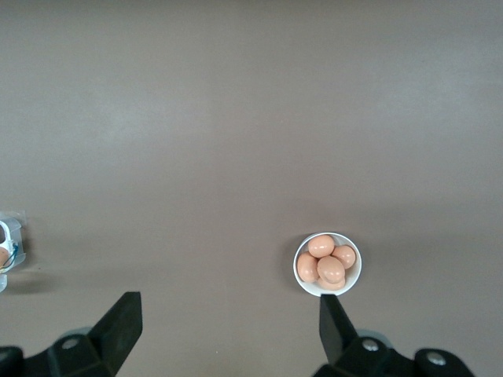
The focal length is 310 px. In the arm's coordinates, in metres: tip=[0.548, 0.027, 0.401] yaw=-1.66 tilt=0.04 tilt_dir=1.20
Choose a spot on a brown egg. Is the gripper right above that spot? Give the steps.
Brown egg: pixel (306, 262)
Going straight down, the gripper lands at: (253, 199)
Offset right in the picture ≈ 0.093 m
Offset up in the picture ≈ -0.108 m
Picture right, in the arm's axes = (cos(yaw), sin(yaw)) = (cos(-1.66), sin(-1.66)) = (-0.089, -0.996)
Picture up, in the arm's axes = (-sin(yaw), cos(yaw)) = (0.996, -0.089)
Move = offset right × picture right + offset up × picture up = 0.093 × (-0.089, -0.996) + (-0.108) × (0.996, -0.089) = (-0.116, -0.083) m
Goal = tip + move = (0.548, 0.027) + (-0.116, -0.083) = (0.432, -0.056) m
Length of the move = √((-0.116)² + (-0.083)²) = 0.143 m
Lined up (within 0.02 m)? 0.143 ≥ 0.02, so no
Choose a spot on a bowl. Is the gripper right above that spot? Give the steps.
Bowl: pixel (354, 272)
Going straight down, the gripper lands at: (253, 199)
Offset right in the picture ≈ 0.176 m
Offset up in the picture ≈ -0.129 m
Picture right, in the arm's axes = (cos(yaw), sin(yaw)) = (cos(-1.66), sin(-1.66)) = (-0.089, -0.996)
Picture up, in the arm's axes = (-sin(yaw), cos(yaw)) = (0.996, -0.089)
Move = offset right × picture right + offset up × picture up = 0.176 × (-0.089, -0.996) + (-0.129) × (0.996, -0.089) = (-0.144, -0.164) m
Goal = tip + move = (0.548, 0.027) + (-0.144, -0.164) = (0.404, -0.137) m
Length of the move = √((-0.144)² + (-0.164)²) = 0.218 m
Lined up (within 0.02 m)? 0.218 ≥ 0.02, so no
